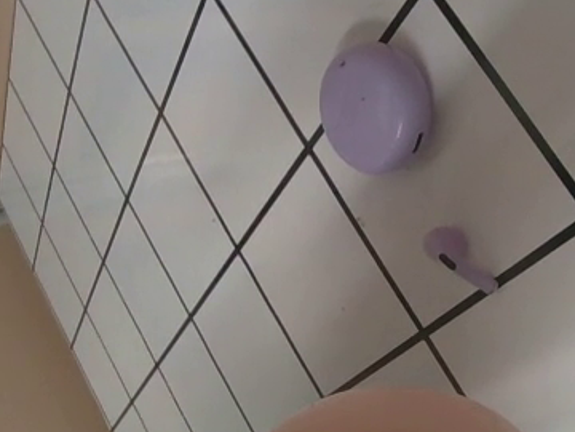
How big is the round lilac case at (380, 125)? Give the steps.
Real span ~ 4.6 cm
Opposite edges: (360, 46), (391, 168)
Span in the image = sqrt((391 - 360)**2 + (168 - 46)**2) = 126 px
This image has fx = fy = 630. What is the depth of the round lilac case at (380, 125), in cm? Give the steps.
Distance = focal length * real span / span in the image = 630 * 4.6 / 126 = 23.0 cm
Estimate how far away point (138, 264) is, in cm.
48.0
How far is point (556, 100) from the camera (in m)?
0.199
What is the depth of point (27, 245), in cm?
68.3
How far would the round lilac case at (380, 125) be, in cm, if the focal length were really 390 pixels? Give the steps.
Distance = focal length * real span / span in the image = 390 * 4.6 / 126 = 14.2 cm
